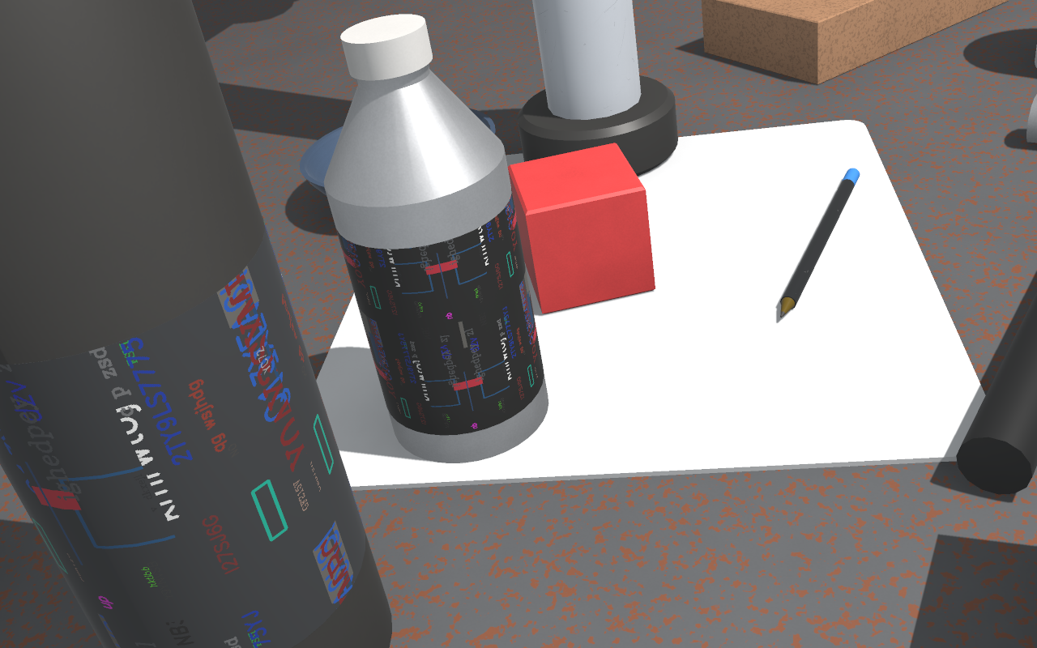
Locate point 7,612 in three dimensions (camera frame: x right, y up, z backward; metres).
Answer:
(-0.195, -0.110, -0.394)

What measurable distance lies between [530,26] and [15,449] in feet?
2.362

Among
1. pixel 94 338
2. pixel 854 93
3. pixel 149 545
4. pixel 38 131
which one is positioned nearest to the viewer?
pixel 38 131

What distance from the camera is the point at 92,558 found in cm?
27.5

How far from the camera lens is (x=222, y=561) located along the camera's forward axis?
0.280m

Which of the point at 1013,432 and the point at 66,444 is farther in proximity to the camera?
the point at 1013,432

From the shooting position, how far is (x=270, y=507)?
28.4 centimetres

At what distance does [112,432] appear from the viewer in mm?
251

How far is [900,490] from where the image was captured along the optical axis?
375 millimetres

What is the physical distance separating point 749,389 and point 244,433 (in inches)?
9.24

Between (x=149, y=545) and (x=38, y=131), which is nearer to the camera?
(x=38, y=131)

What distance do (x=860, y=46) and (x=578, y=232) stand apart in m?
0.333

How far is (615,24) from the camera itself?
1.921ft

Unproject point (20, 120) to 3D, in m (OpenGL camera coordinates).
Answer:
(-0.101, 0.041, -0.211)

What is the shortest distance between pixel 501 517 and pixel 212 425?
0.520 ft

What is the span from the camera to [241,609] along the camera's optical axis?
0.290 meters

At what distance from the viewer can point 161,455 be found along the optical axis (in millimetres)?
258
